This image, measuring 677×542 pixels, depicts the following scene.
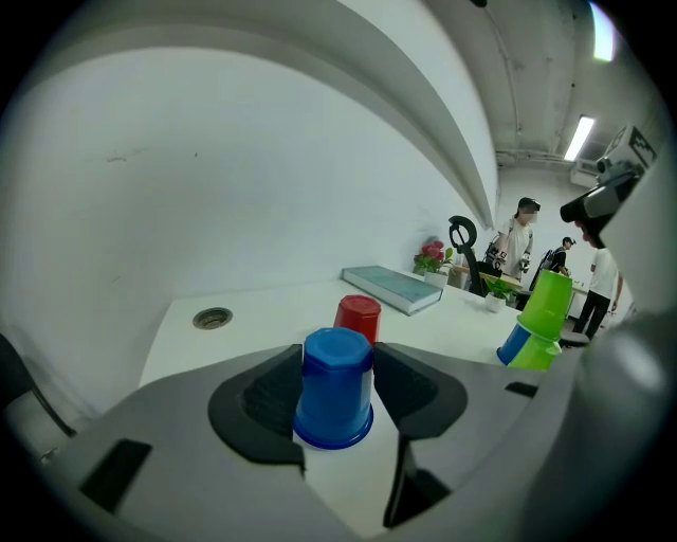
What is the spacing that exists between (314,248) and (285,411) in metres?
0.379

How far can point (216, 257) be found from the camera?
284mm

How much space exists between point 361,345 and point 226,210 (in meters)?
0.338

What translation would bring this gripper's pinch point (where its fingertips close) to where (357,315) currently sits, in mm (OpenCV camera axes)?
(13, -4, 51)

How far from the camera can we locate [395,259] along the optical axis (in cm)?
66.6

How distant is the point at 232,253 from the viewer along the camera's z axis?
0.302 m

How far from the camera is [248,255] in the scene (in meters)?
0.324

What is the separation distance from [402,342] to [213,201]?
1.393ft

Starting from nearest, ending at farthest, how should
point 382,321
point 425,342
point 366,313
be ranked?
1. point 366,313
2. point 425,342
3. point 382,321

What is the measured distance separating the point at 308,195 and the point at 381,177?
0.286 meters

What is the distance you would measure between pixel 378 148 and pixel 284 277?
0.507m

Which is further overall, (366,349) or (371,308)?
(371,308)

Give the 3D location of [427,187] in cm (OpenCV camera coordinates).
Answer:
(46.1, -40.9, 70.0)

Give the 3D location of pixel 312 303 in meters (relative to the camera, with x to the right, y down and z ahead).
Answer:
(-0.051, 0.074, 0.328)

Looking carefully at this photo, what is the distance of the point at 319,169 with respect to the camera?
1.199 feet

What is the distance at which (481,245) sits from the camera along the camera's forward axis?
2583 mm

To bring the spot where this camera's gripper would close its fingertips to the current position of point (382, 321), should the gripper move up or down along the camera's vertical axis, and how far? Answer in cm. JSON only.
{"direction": "down", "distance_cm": 4.6}

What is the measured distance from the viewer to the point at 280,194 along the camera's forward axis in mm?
330

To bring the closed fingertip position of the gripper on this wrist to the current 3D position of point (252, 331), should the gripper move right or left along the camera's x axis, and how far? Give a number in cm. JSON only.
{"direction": "left", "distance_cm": 13.6}

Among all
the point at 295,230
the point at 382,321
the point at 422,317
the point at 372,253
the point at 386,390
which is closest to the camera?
the point at 386,390

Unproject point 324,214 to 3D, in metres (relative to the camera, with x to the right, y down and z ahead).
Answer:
(-0.034, -0.142, 0.409)

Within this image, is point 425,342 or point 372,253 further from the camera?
point 372,253

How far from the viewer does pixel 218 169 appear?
0.240 m

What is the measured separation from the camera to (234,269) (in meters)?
0.313

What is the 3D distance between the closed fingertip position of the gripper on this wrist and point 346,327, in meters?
0.055

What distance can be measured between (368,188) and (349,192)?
0.081 m
